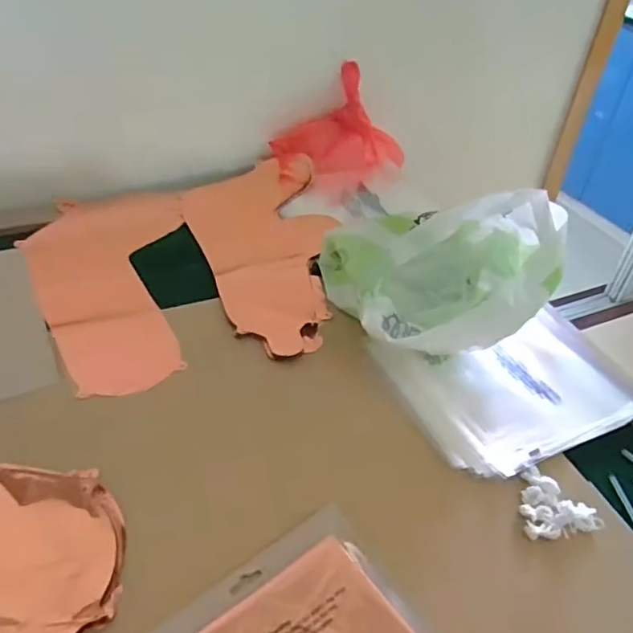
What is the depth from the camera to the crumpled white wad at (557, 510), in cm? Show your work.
Opposite edges: (522, 472), (601, 528)
Real span parallel to the image plane: about 8.9 cm
Span in the image = sqrt((601 - 522)^2 + (528 - 472)^2) = 97 px
Focal length: about 580 px
Depth = focal length * real span / span in the image = 580 * 8.9 / 97 = 53.2 cm
